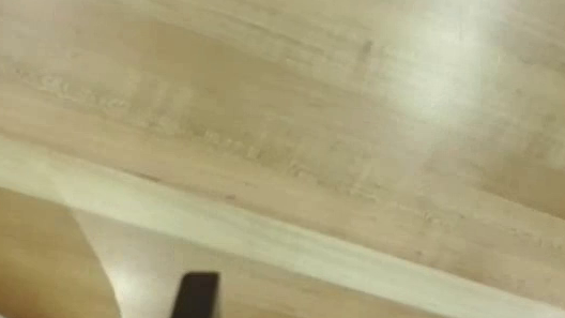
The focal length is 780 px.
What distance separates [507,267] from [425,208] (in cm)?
6.9

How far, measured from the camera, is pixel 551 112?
0.425m

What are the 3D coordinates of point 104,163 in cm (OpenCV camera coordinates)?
(-8.8, 0.2, 39.2)

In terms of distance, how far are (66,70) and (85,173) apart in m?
0.052

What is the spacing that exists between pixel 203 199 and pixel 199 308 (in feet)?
0.891

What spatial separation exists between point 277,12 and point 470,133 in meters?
0.124

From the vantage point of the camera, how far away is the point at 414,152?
41.8 cm

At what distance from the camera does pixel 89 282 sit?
1.354ft

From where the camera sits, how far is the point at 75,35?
36.9 centimetres

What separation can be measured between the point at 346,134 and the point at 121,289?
14.5cm

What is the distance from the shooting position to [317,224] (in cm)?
42.4

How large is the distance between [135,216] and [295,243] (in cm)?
8.7

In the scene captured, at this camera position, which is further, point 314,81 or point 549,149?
point 549,149

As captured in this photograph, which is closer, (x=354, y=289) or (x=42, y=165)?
(x=42, y=165)

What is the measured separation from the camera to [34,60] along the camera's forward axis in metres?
0.369

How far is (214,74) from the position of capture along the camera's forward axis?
1.266 feet

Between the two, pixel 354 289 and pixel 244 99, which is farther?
pixel 354 289

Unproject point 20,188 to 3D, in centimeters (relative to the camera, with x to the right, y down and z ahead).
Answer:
(-12.9, 1.5, 38.9)

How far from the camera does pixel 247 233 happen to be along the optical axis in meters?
0.419

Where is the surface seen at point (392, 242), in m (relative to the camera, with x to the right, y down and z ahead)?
(0.061, 0.047, 0.436)

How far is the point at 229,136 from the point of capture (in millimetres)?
398
